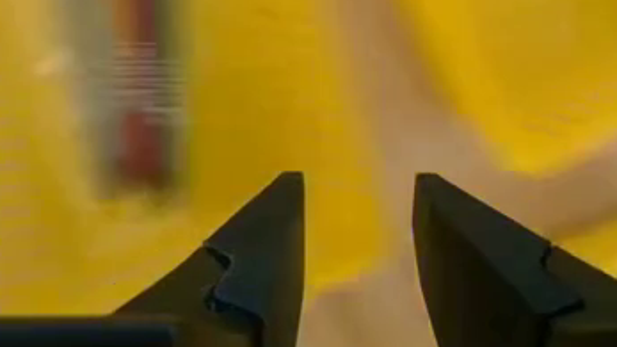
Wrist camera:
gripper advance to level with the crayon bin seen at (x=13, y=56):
3 inches.
